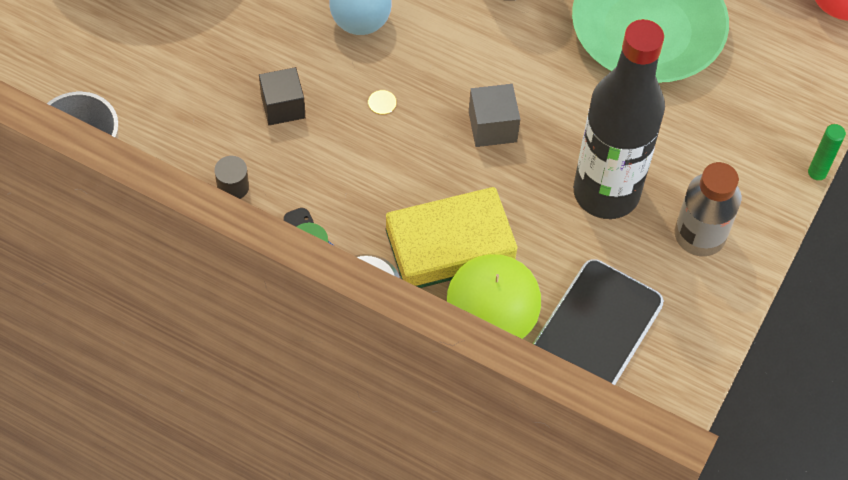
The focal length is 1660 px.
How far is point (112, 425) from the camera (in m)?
1.13
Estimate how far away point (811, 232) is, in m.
2.40
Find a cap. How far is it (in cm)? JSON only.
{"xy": [232, 176], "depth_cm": 142.1}
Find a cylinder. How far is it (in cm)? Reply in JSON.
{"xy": [826, 152], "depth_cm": 142.8}
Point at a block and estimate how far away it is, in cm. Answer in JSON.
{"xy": [282, 96], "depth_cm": 145.6}
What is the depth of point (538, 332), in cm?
139.0
